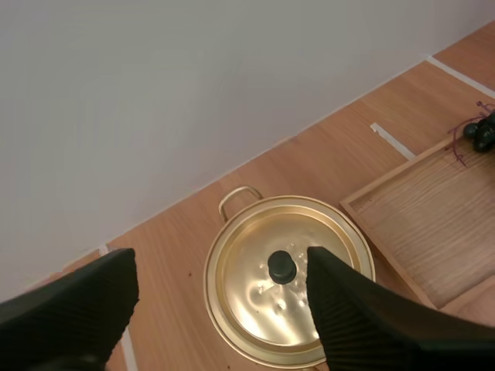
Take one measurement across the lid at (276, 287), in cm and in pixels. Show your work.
Physical span ≈ 17.1 cm
Edges: (237, 351), (328, 205)
Span in pixels = √((328 − 237)² + (351 − 205)²) = 172 px
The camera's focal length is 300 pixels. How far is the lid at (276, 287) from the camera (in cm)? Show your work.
Distance from the camera = focal length × physical span ÷ span in pixels = 300 × 17.1 ÷ 172 = 29.8 cm
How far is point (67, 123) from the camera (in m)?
0.298
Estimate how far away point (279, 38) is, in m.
0.346
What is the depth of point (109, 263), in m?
0.095
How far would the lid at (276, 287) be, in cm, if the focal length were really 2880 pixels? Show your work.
Distance from the camera = focal length × physical span ÷ span in pixels = 2880 × 17.1 ÷ 172 = 286.3 cm
